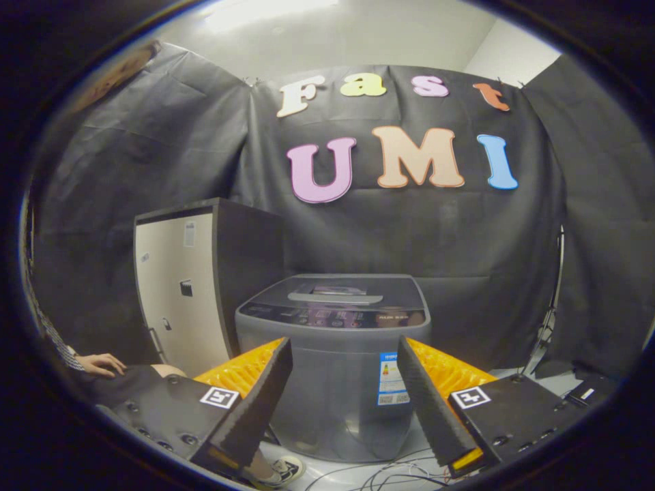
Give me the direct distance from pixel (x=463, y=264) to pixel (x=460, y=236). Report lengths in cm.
I'd say 11.8 cm.

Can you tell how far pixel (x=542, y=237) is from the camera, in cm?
Its depth is about 60.0 cm.

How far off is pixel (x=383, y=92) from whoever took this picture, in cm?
It's roughly 76.4 cm from the lens.

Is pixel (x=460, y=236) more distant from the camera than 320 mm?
Yes

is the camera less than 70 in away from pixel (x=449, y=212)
Yes

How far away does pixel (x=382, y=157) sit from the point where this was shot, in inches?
Approximately 29.6 in.

